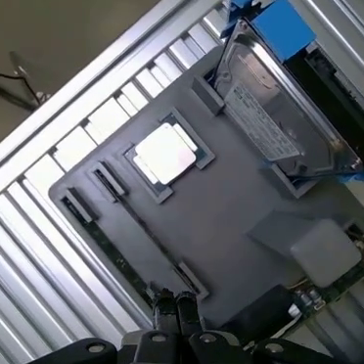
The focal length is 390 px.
Query: What's the camera's distance to the ram at x=120, y=254?
Result: Around 33.4cm
Query: Is the gray holder at x=243, y=225 in excess of 70cm from the lens?
Result: No
Query: What is the distance between the camera and the spot at x=338, y=46?
Result: Around 36.0cm
Query: Which of these is closer to the viewer: the spot at x=171, y=273 or the spot at x=304, y=238?
Result: The spot at x=304, y=238
Query: Find the distance between the spot at x=312, y=341 and the camera.
Result: Around 35.2cm
Query: Range to the spot at x=120, y=210?
Result: Around 33.8cm
